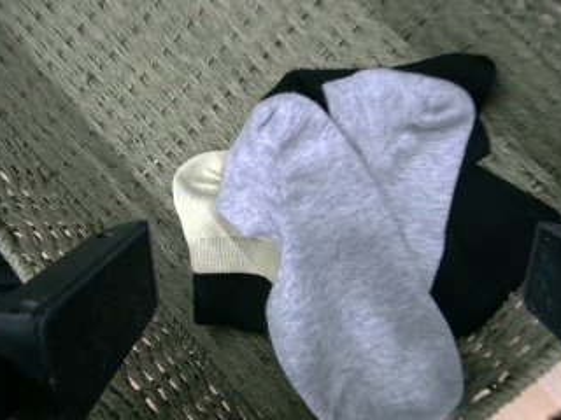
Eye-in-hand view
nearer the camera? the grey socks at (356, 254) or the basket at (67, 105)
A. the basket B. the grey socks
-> B. the grey socks
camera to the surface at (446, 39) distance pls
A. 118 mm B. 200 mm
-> B. 200 mm
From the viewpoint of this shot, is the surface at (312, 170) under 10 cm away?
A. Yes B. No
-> B. No
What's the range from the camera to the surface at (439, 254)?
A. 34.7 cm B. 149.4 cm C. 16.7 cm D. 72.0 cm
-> C. 16.7 cm
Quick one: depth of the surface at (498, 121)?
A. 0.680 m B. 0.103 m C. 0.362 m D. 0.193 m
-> D. 0.193 m
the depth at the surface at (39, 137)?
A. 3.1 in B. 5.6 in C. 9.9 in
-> C. 9.9 in
